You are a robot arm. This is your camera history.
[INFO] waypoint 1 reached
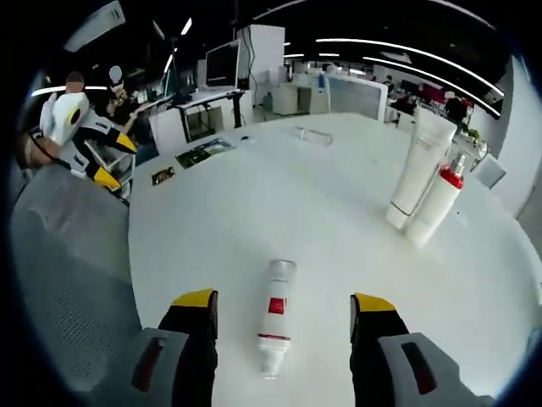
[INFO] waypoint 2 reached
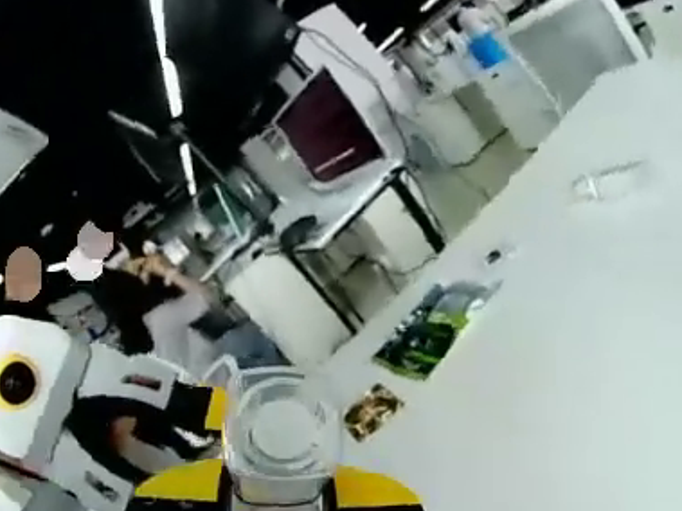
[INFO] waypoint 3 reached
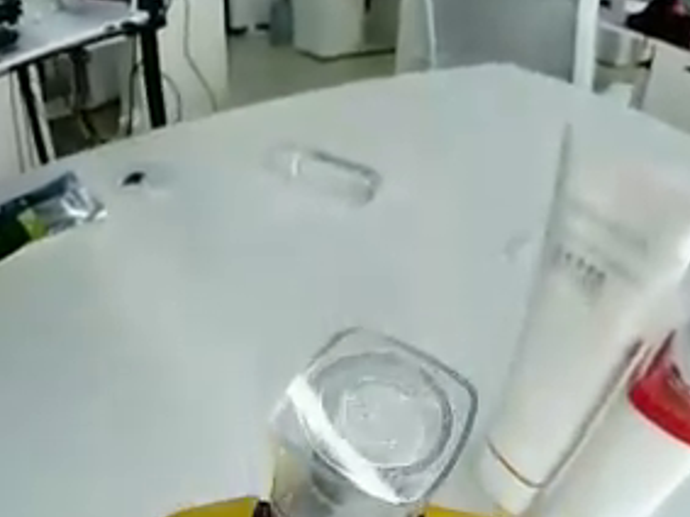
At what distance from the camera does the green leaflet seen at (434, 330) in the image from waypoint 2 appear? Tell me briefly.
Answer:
Around 43.5 cm.
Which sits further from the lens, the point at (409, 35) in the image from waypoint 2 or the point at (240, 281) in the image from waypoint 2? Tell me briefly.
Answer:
The point at (409, 35) in the image from waypoint 2 is the more distant one.
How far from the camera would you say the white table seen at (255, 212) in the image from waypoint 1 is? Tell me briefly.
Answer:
About 26.9 cm from the camera.
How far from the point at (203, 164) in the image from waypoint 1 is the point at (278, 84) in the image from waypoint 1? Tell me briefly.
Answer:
Close to 370.5 cm.
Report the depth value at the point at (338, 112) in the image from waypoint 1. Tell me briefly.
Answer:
That's 108.9 cm.
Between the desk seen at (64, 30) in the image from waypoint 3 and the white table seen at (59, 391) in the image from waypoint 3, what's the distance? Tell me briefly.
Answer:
Roughly 60.4 cm.
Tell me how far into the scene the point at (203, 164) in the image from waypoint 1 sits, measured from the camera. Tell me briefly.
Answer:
Close to 38.2 cm.
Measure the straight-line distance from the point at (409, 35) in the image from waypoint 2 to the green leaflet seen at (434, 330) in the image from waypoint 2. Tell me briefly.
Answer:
Straight line: 589.4 cm.
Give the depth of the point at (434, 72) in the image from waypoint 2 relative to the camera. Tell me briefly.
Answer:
That's 318.6 cm.
